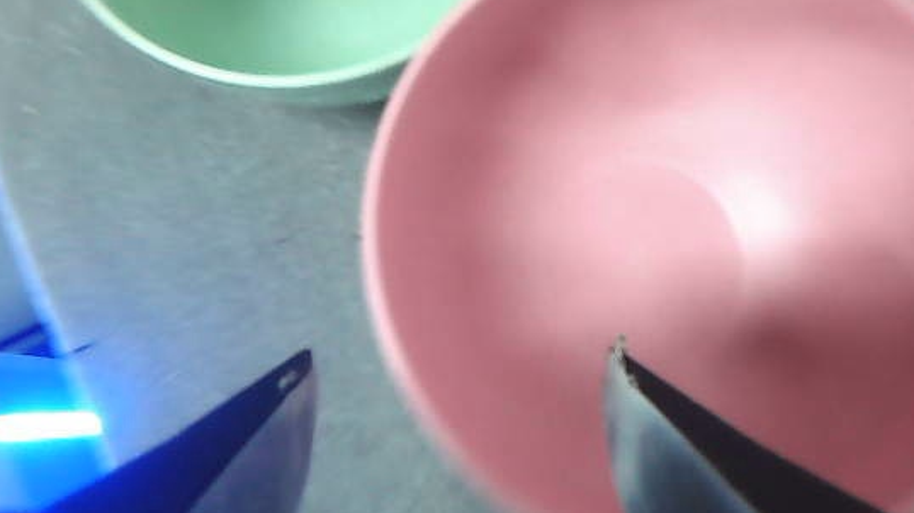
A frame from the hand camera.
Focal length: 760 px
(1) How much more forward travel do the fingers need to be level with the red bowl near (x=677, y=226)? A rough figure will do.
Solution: 108 mm forward.
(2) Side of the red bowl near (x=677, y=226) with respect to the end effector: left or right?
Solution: Easy: right.
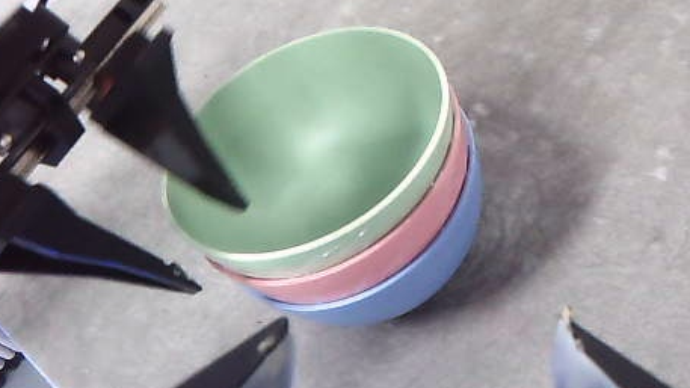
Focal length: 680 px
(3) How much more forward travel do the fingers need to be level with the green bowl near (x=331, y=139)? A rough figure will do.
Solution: 269 mm forward.
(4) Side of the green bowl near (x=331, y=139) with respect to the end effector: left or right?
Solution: Easy: left.
